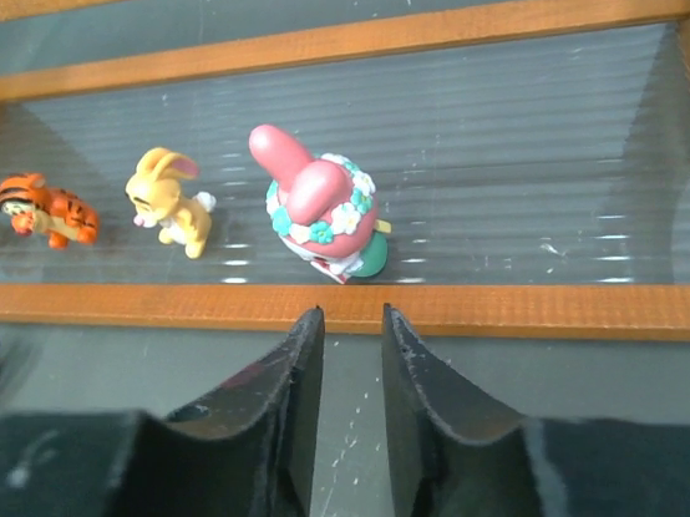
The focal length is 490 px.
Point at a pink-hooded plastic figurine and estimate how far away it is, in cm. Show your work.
Pixel: (320, 198)
Edges: (272, 218), (370, 179)
Size in pixels = √((370 − 272)² + (218 − 179)²) = 105 px
Actual size ≈ 4.0 cm
Distance from the camera = focal length × actual size ÷ size in pixels = 490 × 4.0 ÷ 105 = 18.7 cm
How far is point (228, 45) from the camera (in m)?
0.318
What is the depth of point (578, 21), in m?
0.255
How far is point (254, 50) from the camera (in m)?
0.310
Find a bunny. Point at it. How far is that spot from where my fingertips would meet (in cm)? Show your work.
Where the fingertips would meet: at (353, 318), depth ≈ 14.9 cm
Bunny: at (155, 186), depth ≈ 21.9 cm
Ahead = object depth − fingertip depth = 21.9 − 14.9 = 7.0 cm
Right of the fingertips ≈ -9.1 cm
Down from the fingertips ≈ -5.0 cm
Straight-line distance = √(ahead² + right² + down²) = √(7.0² + (-9.1)² + (-5.0)²) = 12.5 cm
